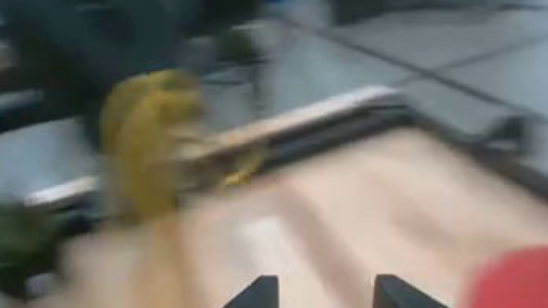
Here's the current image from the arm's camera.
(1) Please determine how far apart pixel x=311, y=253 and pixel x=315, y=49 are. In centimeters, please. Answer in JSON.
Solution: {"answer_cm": 378.0}
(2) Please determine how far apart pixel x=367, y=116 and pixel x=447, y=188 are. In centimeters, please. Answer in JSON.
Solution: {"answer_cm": 20.9}
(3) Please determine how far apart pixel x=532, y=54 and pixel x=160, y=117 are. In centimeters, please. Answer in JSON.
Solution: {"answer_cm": 343.2}
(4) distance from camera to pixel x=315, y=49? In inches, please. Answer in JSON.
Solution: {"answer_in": 163.3}
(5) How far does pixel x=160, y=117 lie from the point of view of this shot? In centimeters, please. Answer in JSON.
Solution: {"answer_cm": 18.4}
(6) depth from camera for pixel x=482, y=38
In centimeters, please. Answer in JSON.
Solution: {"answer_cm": 360.3}
